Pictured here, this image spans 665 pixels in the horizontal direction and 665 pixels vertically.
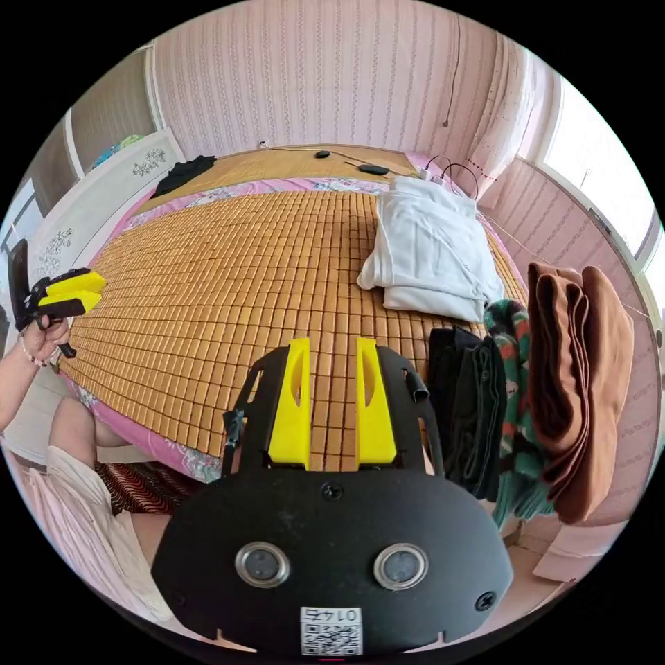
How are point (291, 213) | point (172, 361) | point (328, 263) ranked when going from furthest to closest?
point (291, 213), point (328, 263), point (172, 361)

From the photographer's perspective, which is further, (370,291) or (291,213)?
(291,213)

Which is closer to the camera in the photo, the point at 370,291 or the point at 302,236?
the point at 370,291

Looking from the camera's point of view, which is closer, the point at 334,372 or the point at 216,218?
the point at 334,372

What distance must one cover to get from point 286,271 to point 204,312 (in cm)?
22.2

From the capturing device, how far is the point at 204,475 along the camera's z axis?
0.264 m

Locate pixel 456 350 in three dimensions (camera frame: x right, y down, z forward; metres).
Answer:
(0.231, 0.022, 0.322)

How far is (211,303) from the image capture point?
0.404 meters

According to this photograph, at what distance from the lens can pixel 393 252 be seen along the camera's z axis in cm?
37.1

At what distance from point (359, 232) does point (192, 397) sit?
593mm

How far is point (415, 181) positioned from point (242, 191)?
0.737m

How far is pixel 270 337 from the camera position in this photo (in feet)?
1.213

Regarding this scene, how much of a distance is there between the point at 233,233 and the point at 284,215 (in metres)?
0.176

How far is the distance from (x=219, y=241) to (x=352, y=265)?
0.431 m

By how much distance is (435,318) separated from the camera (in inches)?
15.55

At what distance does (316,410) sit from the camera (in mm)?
311

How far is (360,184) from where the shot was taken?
69.6cm

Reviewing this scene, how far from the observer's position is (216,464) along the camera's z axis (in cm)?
28.0

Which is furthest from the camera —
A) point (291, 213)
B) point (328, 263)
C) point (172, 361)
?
point (291, 213)

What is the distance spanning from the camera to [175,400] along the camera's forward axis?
1.004ft

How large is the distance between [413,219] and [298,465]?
19.22 inches

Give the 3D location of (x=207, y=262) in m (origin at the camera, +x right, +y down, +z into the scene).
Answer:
(-0.368, -0.222, 0.471)

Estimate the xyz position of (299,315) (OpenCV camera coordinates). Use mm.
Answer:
(-70, -47, 392)
